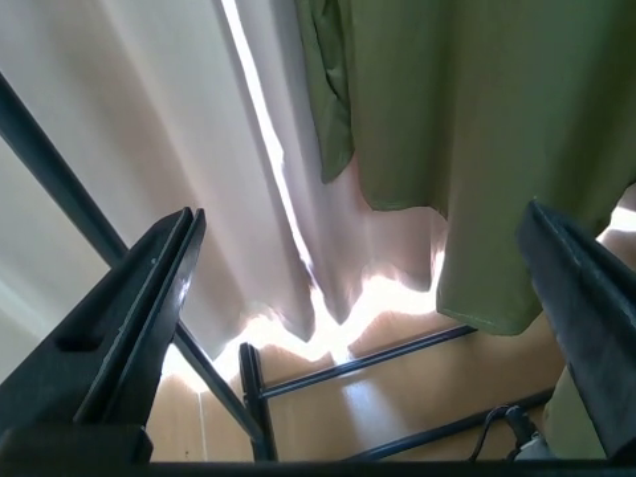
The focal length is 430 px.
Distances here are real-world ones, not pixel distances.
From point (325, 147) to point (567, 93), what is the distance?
33.0 centimetres

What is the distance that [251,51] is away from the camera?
0.43 m

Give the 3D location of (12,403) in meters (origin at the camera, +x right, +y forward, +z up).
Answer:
(-0.063, 0.088, -0.034)

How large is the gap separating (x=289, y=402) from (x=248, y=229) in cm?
35.8

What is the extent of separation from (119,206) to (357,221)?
13.98 inches

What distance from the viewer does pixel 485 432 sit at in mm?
708

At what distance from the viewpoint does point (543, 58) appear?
0.801ft

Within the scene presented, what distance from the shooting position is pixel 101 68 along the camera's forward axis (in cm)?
45.1

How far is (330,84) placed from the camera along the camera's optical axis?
0.50m

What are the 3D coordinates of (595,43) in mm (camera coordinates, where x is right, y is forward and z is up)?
(144, 220, 102)

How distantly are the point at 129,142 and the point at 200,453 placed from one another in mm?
571

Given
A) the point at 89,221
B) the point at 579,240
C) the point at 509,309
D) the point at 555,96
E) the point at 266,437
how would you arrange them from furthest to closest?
the point at 266,437 > the point at 509,309 > the point at 89,221 > the point at 555,96 > the point at 579,240

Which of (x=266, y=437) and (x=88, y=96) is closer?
(x=88, y=96)

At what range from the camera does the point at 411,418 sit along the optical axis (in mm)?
750

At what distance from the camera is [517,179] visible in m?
0.31

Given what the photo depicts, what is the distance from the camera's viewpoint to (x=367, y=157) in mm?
483

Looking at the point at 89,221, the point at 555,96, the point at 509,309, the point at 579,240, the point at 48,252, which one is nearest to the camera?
the point at 579,240

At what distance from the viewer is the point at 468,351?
80.8 centimetres

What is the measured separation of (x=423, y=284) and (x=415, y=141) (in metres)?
0.47

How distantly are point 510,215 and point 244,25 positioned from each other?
297 mm

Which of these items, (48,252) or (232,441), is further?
(232,441)

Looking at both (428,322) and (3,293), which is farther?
(428,322)

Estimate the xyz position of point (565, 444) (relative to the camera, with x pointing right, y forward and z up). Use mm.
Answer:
(251, 428, -210)
